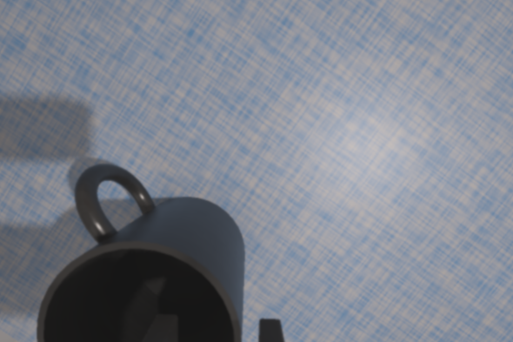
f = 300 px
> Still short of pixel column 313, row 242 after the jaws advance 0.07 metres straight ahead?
yes
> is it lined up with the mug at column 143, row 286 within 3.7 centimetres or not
no
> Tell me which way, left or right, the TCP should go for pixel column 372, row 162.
right
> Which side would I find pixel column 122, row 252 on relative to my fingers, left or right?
left
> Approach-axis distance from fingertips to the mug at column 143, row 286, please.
around 9.6 centimetres
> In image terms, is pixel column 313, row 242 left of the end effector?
no
